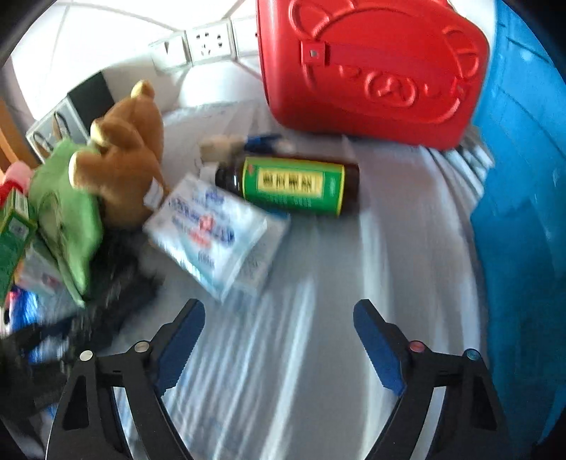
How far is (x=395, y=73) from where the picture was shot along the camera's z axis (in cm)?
15.6

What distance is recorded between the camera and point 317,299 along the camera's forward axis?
0.159 m

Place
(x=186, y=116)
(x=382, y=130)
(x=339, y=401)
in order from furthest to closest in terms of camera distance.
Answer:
1. (x=186, y=116)
2. (x=382, y=130)
3. (x=339, y=401)

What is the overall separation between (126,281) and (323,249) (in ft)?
0.589

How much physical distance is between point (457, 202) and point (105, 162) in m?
0.363

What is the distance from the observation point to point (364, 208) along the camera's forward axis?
7.71 inches

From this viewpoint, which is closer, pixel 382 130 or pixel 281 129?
pixel 382 130

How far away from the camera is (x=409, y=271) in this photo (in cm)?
16.1

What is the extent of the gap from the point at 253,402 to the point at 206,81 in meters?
0.471

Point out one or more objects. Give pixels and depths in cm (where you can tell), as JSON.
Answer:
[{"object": "green label", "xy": [293, 185], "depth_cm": 16.2}, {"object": "brown plush bear", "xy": [127, 159], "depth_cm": 14.8}, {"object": "white-and-blue wipes pack", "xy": [208, 226], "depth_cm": 16.0}, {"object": "red carry case", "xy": [371, 70], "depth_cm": 16.2}, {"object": "blue crate", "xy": [523, 212]}]

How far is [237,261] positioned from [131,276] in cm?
10.9

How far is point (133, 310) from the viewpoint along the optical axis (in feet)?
0.536

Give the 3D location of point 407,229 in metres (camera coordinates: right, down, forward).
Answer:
(0.122, -0.011, 0.182)

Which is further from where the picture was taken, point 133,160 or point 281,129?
point 281,129

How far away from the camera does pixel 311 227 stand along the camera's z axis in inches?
7.54

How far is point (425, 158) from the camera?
232mm

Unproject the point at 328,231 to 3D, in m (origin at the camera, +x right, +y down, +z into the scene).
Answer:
(0.044, -0.008, 0.187)

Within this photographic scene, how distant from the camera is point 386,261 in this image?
16.8 centimetres
